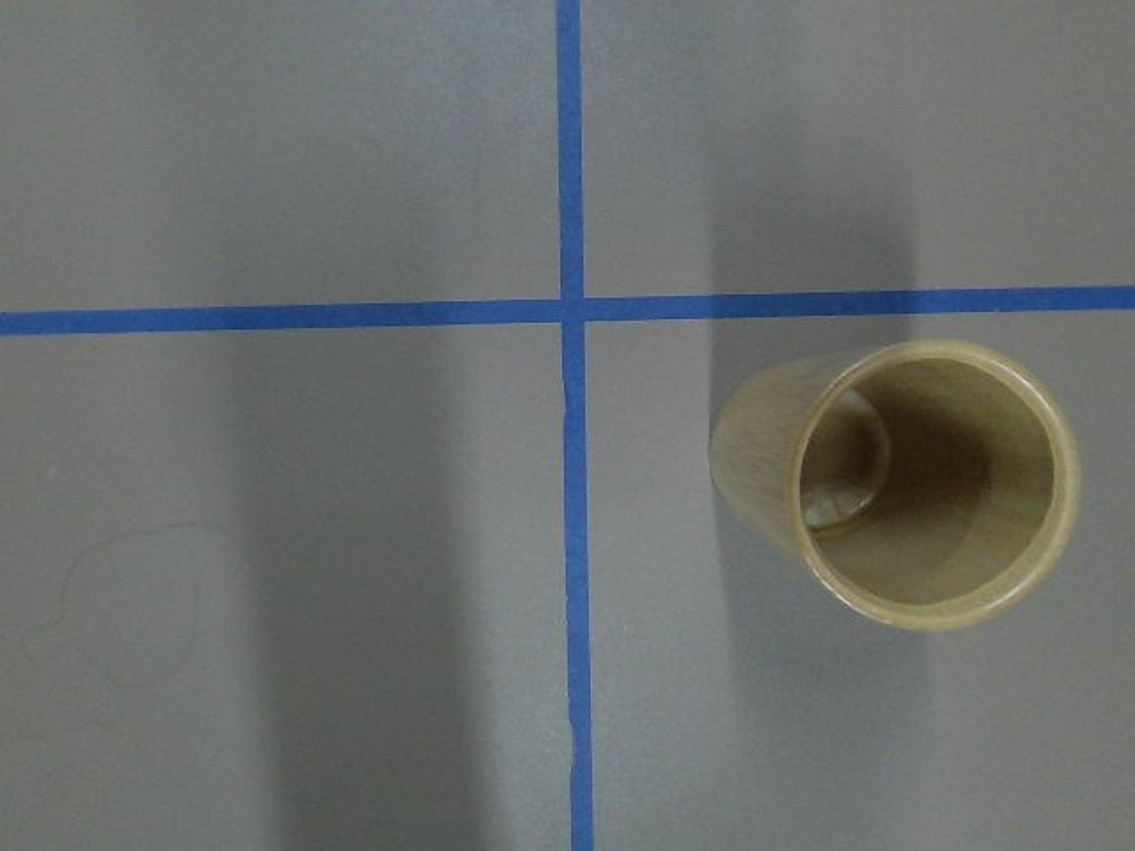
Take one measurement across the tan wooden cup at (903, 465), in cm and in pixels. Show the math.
True size ≈ 8.2 cm
Edge pixels: (815, 576), (994, 353)
Apparent size = √((994 − 815)² + (576 − 353)²) = 286 px
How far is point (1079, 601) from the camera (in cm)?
35.5
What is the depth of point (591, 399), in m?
0.352
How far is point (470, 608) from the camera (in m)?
0.358
